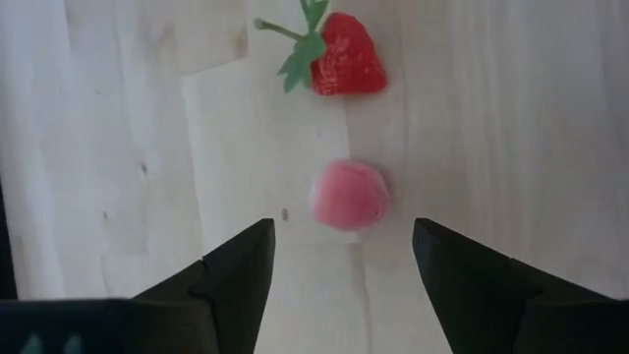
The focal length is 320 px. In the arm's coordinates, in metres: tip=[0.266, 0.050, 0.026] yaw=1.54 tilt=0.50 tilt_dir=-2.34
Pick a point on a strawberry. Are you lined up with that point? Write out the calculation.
Strawberry: pixel (338, 64)
Spot straight below the gripper: (360, 226)
Error right in the image: about -0.006 m
Error up in the image: about 0.063 m
Image right, in the arm's axes = (cos(yaw), sin(yaw)) = (cos(1.54), sin(1.54)) = (0.031, 1.000)
Image up, in the arm's axes = (-sin(yaw), cos(yaw)) = (-1.000, 0.031)
Move = error right * image right + error up * image up = -0.006 * (0.031, 1.000) + 0.063 * (-1.000, 0.031) = (-0.063, -0.004) m
Target = tip + move = (0.266, 0.050) + (-0.063, -0.004) = (0.203, 0.046) m
Length of the move = sqrt((-0.063)^2 + (-0.004)^2) = 0.063 m
Lined up (within 0.02 m)? 0.063 >= 0.02, so no
